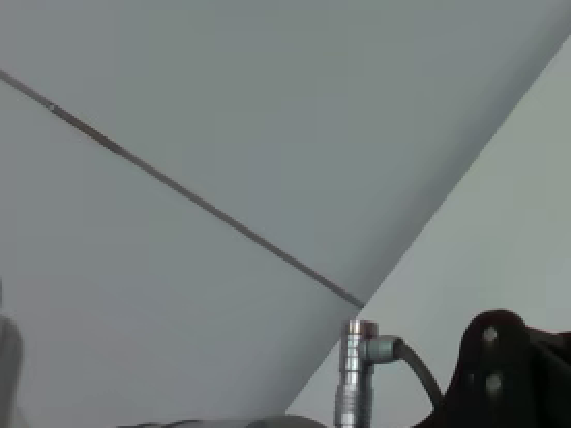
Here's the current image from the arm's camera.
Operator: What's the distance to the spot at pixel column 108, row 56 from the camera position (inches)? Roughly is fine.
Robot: Approximately 27 inches.
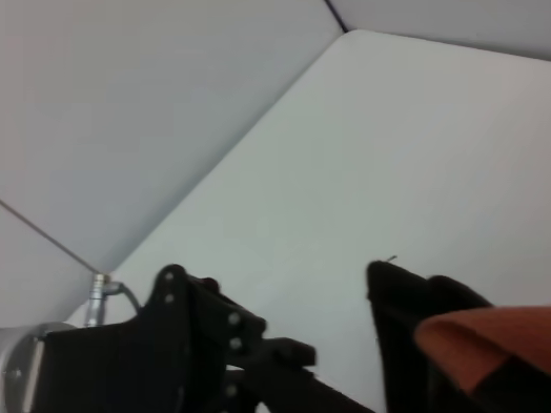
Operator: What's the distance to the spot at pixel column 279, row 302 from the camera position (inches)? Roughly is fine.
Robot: Approximately 21 inches.
